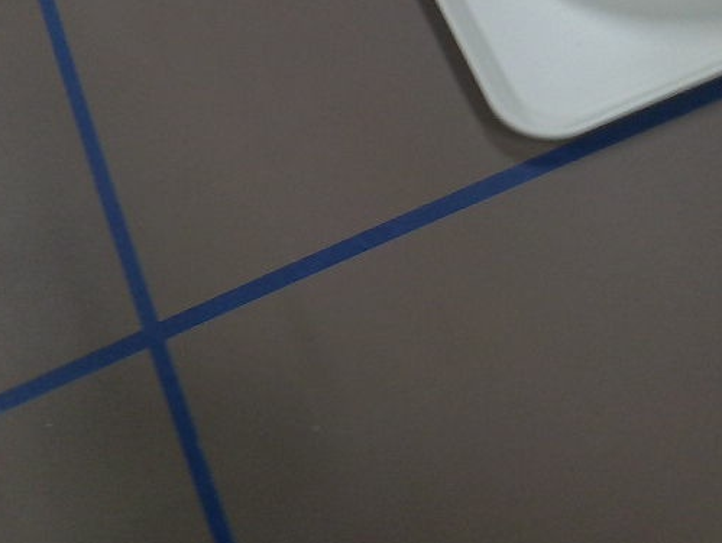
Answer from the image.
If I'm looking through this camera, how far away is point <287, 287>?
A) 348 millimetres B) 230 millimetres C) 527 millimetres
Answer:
A) 348 millimetres
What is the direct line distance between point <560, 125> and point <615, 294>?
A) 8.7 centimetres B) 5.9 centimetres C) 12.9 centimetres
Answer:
A) 8.7 centimetres
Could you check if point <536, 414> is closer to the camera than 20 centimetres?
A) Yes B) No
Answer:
B) No
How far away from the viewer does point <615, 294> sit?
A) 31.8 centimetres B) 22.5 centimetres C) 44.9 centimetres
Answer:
A) 31.8 centimetres
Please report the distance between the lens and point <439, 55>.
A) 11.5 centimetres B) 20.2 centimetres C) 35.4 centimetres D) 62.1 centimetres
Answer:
C) 35.4 centimetres
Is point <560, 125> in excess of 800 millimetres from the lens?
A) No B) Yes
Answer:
A) No
